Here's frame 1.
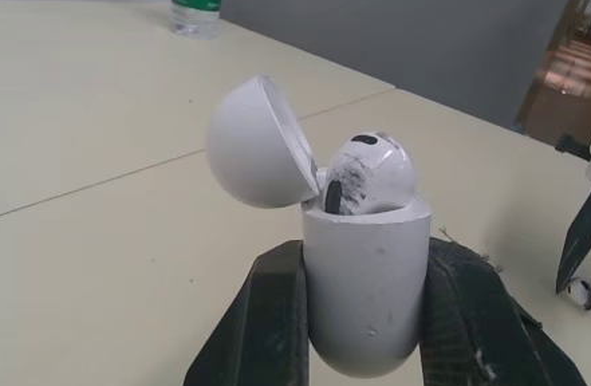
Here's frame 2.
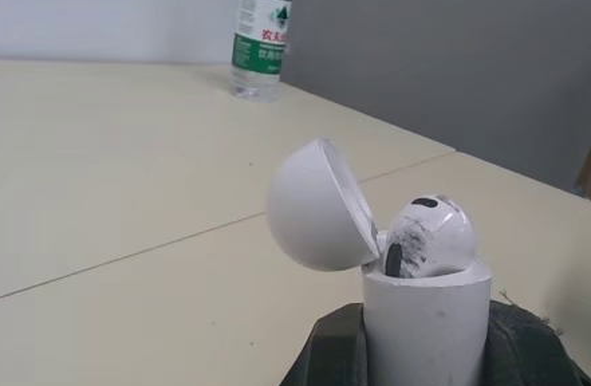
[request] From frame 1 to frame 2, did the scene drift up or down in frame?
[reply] down
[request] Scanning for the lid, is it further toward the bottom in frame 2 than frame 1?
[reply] yes
